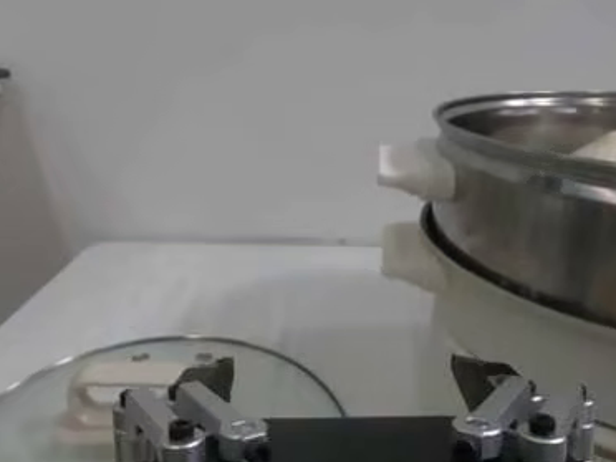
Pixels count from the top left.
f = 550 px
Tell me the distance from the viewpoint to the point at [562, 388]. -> 26.7 cm.
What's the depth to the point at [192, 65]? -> 65.3 cm.
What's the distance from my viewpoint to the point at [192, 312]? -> 54.9 cm.
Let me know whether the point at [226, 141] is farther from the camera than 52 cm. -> Yep.
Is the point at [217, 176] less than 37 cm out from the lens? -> Nope.
